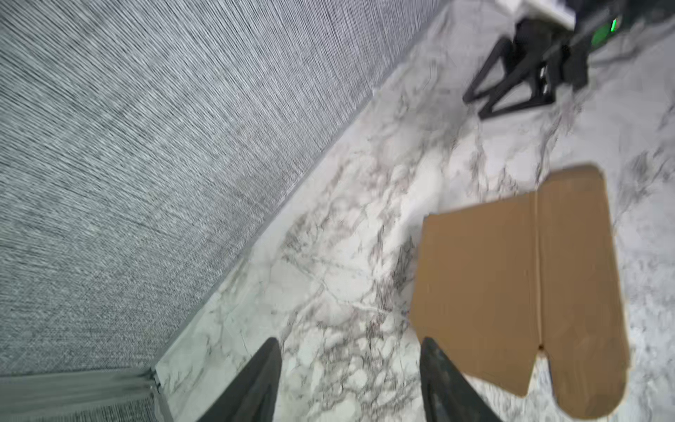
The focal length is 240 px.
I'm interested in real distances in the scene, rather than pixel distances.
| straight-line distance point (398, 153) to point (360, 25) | 283 millimetres |
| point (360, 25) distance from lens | 514 millimetres |
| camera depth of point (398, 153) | 479 millimetres |
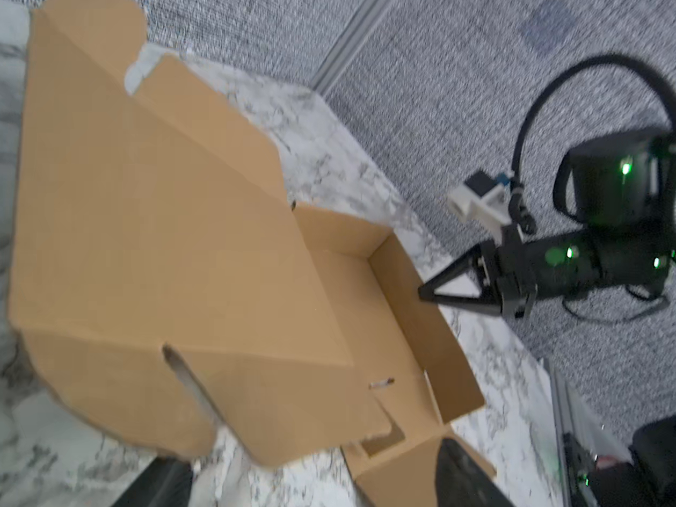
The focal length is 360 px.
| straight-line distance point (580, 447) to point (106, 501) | 662 millimetres |
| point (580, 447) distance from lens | 556 millimetres |
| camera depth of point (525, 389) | 571 millimetres |
